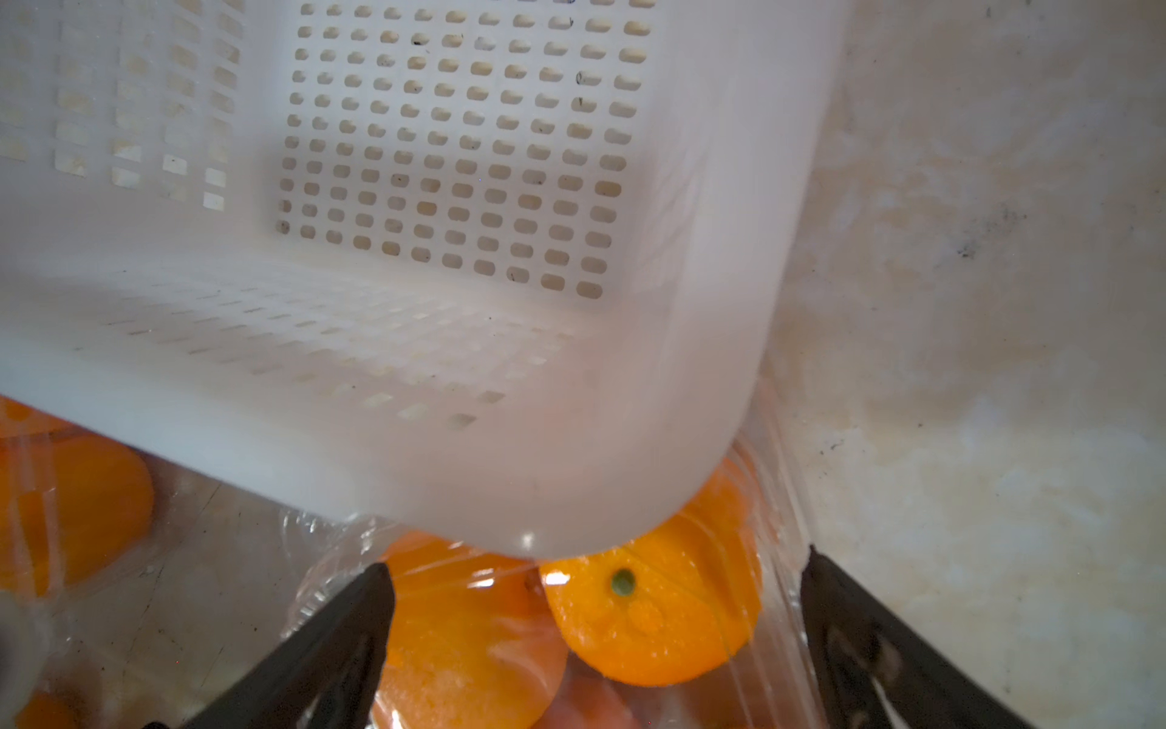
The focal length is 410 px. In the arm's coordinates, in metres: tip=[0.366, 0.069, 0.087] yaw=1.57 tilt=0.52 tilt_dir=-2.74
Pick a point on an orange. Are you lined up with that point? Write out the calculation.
Orange: pixel (658, 603)
Where the gripper would land: (606, 545)
Offset right in the image ≈ 0.015 m
Offset up in the image ≈ -0.015 m
Image right, in the arm's axes = (cos(yaw), sin(yaw)) = (cos(1.57), sin(1.57)) = (0.001, 1.000)
Image up, in the arm's axes = (-sin(yaw), cos(yaw)) = (-1.000, 0.001)
Move = offset right × image right + offset up × image up = 0.015 × (0.001, 1.000) + (-0.015) × (-1.000, 0.001) = (0.015, 0.015) m
New position = tip + move = (0.366, 0.069) + (0.015, 0.015) = (0.381, 0.084) m
Distance to move = √(0.015² + 0.015²) = 0.021 m
Lined up (within 0.02 m)? 0.021 ≥ 0.02, so no
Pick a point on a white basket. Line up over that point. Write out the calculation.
White basket: pixel (395, 251)
Where the gripper would land: (606, 545)
Offset right in the image ≈ -0.116 m
Offset up in the image ≈ 0.100 m
Image right, in the arm's axes = (cos(yaw), sin(yaw)) = (cos(1.57), sin(1.57)) = (0.001, 1.000)
Image up, in the arm's axes = (-sin(yaw), cos(yaw)) = (-1.000, 0.001)
Move = offset right × image right + offset up × image up = -0.116 × (0.001, 1.000) + 0.100 × (-1.000, 0.001) = (-0.100, -0.116) m
New position = tip + move = (0.366, 0.069) + (-0.100, -0.116) = (0.266, -0.047) m
Distance to move = √((-0.100)² + (-0.116)²) = 0.153 m
Lined up before moving (within 0.02 m)? 0.153 ≥ 0.02, so no
